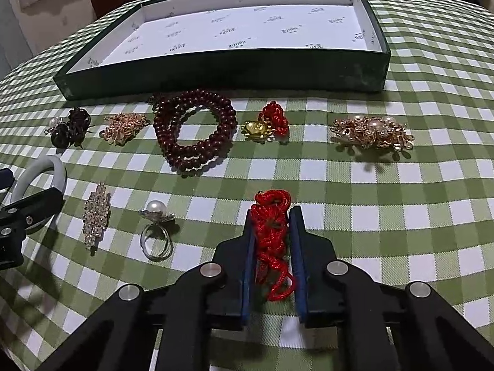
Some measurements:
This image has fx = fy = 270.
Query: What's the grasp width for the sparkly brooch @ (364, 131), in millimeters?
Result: 17 mm.
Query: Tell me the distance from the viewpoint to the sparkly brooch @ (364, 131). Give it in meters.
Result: 0.144 m.
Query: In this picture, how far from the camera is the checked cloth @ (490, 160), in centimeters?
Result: 13.5 cm.
